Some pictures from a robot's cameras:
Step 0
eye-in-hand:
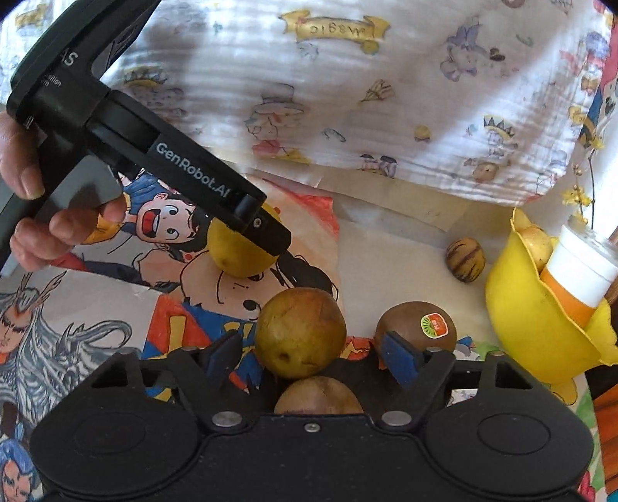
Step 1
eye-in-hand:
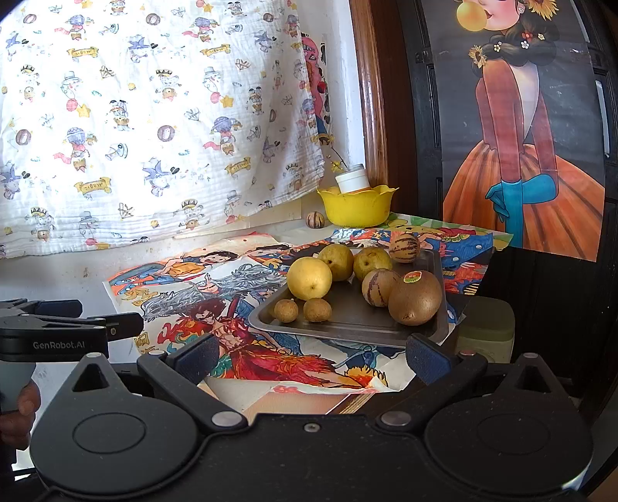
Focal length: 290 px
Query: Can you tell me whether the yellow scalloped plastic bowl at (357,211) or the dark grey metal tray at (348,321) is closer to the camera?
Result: dark grey metal tray
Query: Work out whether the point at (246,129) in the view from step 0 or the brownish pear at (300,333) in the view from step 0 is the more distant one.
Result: point at (246,129) in the view from step 0
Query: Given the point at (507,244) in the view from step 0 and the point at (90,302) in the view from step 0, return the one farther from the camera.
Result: point at (507,244) in the view from step 0
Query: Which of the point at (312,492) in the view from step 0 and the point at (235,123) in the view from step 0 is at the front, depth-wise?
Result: point at (312,492) in the view from step 0
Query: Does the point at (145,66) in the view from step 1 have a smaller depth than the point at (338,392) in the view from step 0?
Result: no
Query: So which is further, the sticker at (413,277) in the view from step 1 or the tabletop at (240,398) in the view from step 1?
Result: sticker
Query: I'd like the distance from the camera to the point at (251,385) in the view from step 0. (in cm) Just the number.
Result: 16.1
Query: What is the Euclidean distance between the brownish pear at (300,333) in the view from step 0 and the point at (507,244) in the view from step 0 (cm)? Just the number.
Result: 25.0
